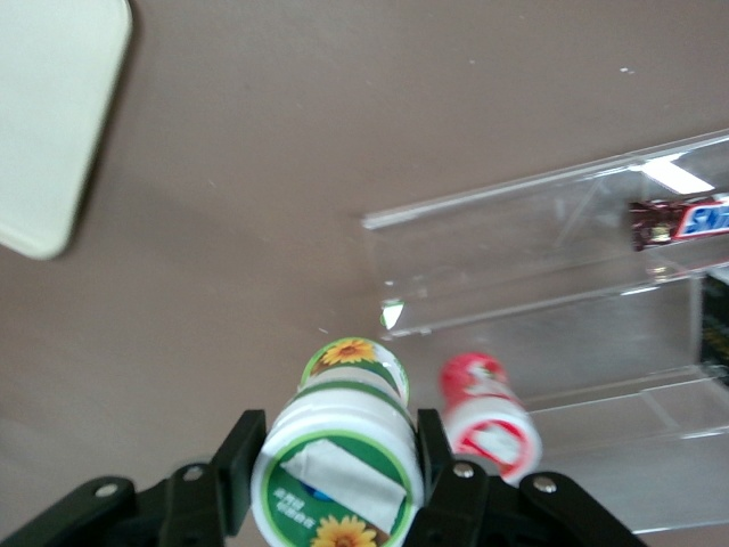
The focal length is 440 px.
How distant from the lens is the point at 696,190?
376mm

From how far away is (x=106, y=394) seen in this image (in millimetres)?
477

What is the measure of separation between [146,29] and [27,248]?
0.796ft

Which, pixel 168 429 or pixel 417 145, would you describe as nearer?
pixel 417 145

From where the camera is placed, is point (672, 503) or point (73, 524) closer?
point (73, 524)

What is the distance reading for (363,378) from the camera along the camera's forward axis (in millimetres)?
162

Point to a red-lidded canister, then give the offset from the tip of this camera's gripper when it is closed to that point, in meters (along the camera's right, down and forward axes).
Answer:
(491, 415), offset (0.082, 0.031, 0.105)

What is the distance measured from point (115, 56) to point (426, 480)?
423 millimetres

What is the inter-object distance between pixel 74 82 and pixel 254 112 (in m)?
0.16

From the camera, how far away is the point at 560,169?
0.38 meters

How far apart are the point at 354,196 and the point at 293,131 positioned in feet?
0.26

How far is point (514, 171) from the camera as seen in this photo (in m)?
0.38

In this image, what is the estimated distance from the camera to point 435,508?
0.285 ft

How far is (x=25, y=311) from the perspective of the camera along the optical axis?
1.493 feet

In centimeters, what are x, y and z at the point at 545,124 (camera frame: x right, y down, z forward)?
(14.9, -12.7, 37.1)

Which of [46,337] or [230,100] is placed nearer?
[230,100]

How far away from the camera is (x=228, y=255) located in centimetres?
42.3

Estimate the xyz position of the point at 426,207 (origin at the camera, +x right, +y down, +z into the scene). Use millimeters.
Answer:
(51, -60, 397)

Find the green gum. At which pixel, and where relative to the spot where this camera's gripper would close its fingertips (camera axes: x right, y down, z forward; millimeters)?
(342, 422), offset (2, -9, -25)
